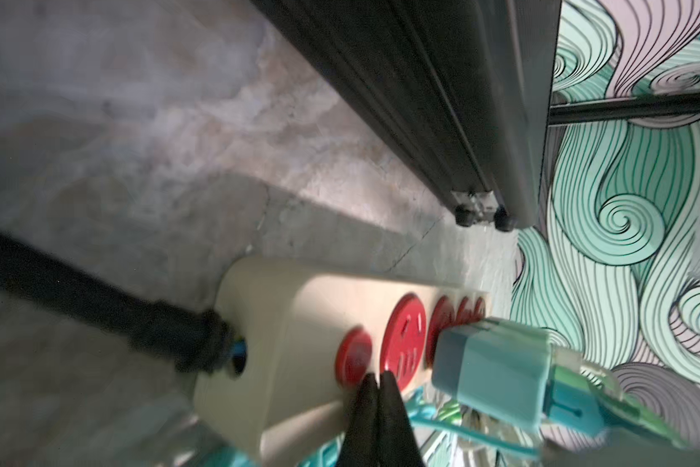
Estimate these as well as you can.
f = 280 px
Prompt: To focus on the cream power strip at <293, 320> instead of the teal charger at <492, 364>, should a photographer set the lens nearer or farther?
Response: nearer

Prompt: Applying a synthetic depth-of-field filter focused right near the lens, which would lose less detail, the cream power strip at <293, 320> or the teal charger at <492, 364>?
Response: the cream power strip

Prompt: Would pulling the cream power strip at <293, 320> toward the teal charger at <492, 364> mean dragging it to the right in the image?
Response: yes

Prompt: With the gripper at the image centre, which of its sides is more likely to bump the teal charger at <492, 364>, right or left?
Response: right

